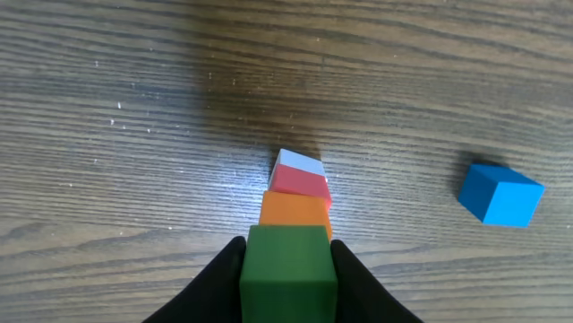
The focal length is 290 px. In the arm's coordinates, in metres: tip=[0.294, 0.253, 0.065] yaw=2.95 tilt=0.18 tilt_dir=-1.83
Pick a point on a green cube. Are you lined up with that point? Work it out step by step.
Green cube: at (289, 283)
Spot straight below the gripper: (286, 254)
Gap right in the picture ≈ 0.001 m
Gap up in the picture ≈ 0.004 m
Picture right, in the arm's axes = (cos(yaw), sin(yaw)) = (cos(2.95), sin(2.95)) = (-0.982, 0.190)
Picture up, in the arm's axes = (-sin(yaw), cos(yaw)) = (-0.190, -0.982)
Move = gap right × picture right + gap up × picture up = 0.001 × (-0.982, 0.190) + 0.004 × (-0.190, -0.982) = (-0.002, -0.004) m
Goal = tip + move = (0.294, 0.253) + (-0.002, -0.004) = (0.292, 0.249) m
Distance to move = √((-0.002)² + (-0.004)²) = 0.004 m
Lined up (within 0.02 m)? 0.004 < 0.02, so yes
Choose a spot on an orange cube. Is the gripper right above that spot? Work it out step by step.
Orange cube: at (287, 209)
Spot straight below the gripper: (286, 254)
Gap right in the picture ≈ 0.002 m
Gap up in the picture ≈ 0.007 m
Picture right, in the arm's axes = (cos(yaw), sin(yaw)) = (cos(2.95), sin(2.95)) = (-0.982, 0.190)
Picture up, in the arm's axes = (-sin(yaw), cos(yaw)) = (-0.190, -0.982)
Move = gap right × picture right + gap up × picture up = 0.002 × (-0.982, 0.190) + 0.007 × (-0.190, -0.982) = (-0.003, -0.006) m
Goal = tip + move = (0.294, 0.253) + (-0.003, -0.006) = (0.291, 0.247) m
Distance to move = √((-0.003)² + (-0.006)²) = 0.007 m
Lined up (within 0.02 m)? 0.007 < 0.02, so yes
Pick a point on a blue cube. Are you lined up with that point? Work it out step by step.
Blue cube: at (500, 196)
Spot straight below the gripper: (286, 254)
Gap right in the picture ≈ 0.116 m
Gap up in the picture ≈ -0.002 m
Picture right, in the arm's axes = (cos(yaw), sin(yaw)) = (cos(2.95), sin(2.95)) = (-0.982, 0.190)
Picture up, in the arm's axes = (-sin(yaw), cos(yaw)) = (-0.190, -0.982)
Move = gap right × picture right + gap up × picture up = 0.116 × (-0.982, 0.190) + (-0.002) × (-0.190, -0.982) = (-0.114, 0.024) m
Goal = tip + move = (0.294, 0.253) + (-0.114, 0.024) = (0.180, 0.277) m
Distance to move = √((-0.114)² + 0.024²) = 0.116 m
Lined up (within 0.02 m)? 0.116 ≥ 0.02, so no
